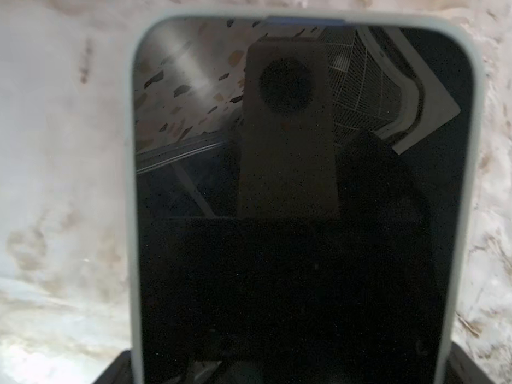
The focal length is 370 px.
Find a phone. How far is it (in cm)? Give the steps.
Pixel: (240, 204)
Endpoints: (130, 239), (463, 242)
Size in the image = √((463 - 130)² + (242 - 239)²) = 333 px
Actual size ≈ 7.3 cm
Depth = focal length × actual size / size in the image = 370 × 7.3 / 333 = 8.1 cm
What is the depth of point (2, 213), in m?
0.142
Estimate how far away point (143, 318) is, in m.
0.083
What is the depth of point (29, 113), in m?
0.143
